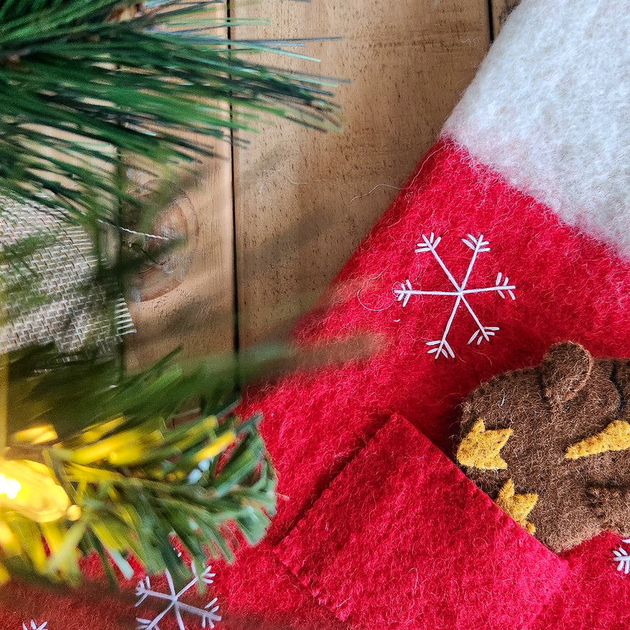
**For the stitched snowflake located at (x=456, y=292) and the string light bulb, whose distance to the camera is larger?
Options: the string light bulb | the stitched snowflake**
the stitched snowflake

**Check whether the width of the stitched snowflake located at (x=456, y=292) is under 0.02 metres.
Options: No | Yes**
No

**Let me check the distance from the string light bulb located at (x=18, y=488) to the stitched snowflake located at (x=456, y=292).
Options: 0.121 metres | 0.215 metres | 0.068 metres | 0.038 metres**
0.215 metres

